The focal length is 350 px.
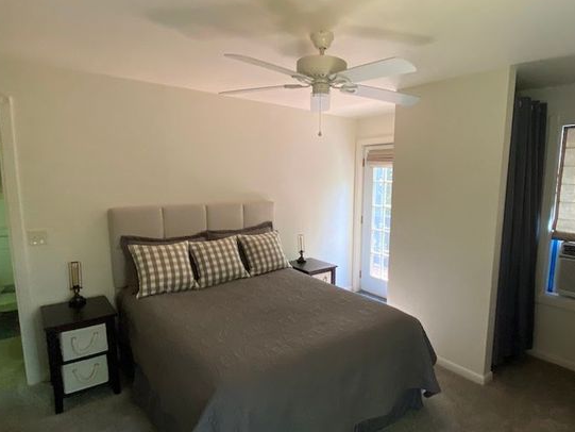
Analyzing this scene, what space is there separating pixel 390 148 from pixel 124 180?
2.82 meters

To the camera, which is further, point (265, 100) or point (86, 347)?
point (265, 100)

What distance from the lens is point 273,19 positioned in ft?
5.77

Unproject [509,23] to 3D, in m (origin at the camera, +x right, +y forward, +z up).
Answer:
(1.11, 1.64, 0.95)

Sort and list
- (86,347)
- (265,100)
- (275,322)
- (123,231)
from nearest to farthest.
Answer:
(275,322) → (86,347) → (123,231) → (265,100)

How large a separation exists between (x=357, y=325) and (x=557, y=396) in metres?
1.71

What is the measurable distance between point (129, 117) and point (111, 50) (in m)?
0.77

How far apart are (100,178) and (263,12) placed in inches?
79.0

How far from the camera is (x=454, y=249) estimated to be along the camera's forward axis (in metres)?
2.65

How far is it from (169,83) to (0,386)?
2616 millimetres

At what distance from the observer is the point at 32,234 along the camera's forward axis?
2.81m

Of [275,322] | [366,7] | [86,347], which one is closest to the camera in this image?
[366,7]

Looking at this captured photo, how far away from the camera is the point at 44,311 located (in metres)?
2.73

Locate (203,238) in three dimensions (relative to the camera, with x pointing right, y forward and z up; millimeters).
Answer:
(-726, 3294, -213)

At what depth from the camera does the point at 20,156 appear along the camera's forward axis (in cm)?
275

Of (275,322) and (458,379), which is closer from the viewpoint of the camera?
(275,322)

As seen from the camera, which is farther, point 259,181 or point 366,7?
point 259,181

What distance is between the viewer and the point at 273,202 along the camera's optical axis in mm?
3884

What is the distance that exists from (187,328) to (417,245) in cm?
194

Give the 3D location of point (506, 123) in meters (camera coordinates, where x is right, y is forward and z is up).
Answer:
(1.53, 2.29, 0.64)

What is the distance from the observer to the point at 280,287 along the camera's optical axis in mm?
2812

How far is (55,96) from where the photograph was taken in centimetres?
282

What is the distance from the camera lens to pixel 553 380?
2.51 m
